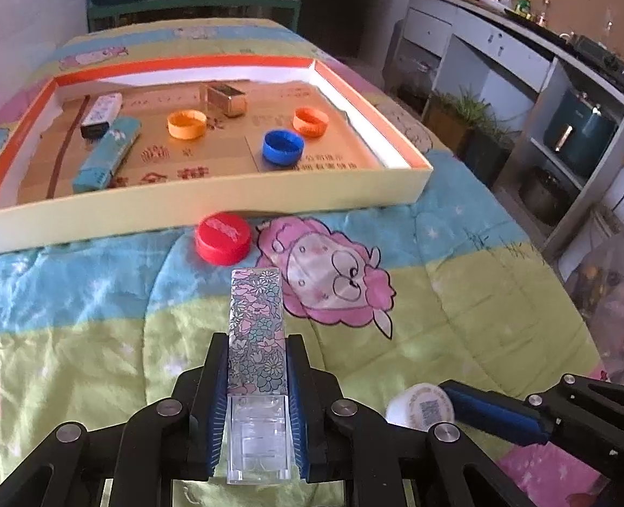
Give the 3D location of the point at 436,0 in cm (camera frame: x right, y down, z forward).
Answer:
(61.6, -112.1, 110.7)

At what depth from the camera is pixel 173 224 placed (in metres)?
0.177

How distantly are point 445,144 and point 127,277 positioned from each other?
59.20 inches

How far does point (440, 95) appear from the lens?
136.0 centimetres

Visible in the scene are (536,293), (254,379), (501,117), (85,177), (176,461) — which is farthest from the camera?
(501,117)

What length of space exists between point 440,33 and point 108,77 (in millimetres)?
1472

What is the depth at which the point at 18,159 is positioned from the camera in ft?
0.557

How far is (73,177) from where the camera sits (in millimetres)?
186

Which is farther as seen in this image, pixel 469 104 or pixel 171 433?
pixel 469 104

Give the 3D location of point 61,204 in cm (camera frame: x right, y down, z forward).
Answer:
(-12.6, -2.6, 13.3)

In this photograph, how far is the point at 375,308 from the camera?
0.175 metres

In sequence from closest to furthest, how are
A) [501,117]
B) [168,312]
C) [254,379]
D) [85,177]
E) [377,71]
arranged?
[254,379] < [168,312] < [85,177] < [501,117] < [377,71]

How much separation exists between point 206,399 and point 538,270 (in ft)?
0.882

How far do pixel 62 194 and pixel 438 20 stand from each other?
1.611 metres

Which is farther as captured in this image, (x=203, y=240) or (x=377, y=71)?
(x=377, y=71)

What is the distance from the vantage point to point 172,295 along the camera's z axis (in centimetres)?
15.2

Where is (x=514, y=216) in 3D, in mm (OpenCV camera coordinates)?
(827, -147, 1168)

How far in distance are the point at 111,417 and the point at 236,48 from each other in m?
0.515

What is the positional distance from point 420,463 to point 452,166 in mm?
296

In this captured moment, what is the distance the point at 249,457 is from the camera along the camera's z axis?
0.304 feet

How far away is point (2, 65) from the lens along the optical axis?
24.0cm

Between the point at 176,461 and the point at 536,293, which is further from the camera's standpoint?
the point at 536,293

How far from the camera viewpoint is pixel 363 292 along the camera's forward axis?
180 millimetres
